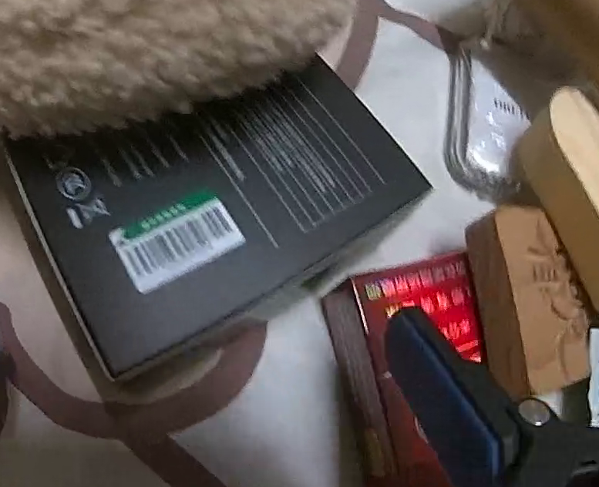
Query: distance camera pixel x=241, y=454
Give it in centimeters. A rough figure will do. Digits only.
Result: 13
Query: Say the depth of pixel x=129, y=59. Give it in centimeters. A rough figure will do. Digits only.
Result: 8
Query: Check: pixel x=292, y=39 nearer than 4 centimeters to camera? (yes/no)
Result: no
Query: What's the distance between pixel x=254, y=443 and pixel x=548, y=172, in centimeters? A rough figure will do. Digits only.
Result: 13
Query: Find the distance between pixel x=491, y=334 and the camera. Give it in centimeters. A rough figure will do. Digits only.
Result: 14
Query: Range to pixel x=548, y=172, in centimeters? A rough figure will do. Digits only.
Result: 15
